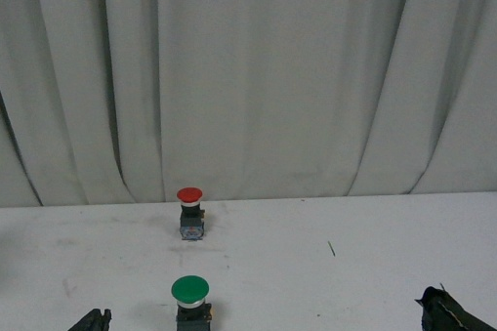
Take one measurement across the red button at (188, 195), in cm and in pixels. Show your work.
Real size ≈ 3.6 cm
Edges: (177, 195), (201, 195)
Size in the image = 201 − 177 = 24 px
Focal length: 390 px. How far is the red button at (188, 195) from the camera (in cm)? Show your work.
Distance from the camera = focal length × real size / size in the image = 390 × 3.6 / 24 = 58.5 cm
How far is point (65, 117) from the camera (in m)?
0.59
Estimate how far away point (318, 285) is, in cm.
50.4
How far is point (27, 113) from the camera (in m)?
0.59
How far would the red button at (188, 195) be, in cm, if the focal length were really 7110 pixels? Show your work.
Distance from the camera = focal length × real size / size in the image = 7110 × 3.6 / 24 = 1066.5 cm
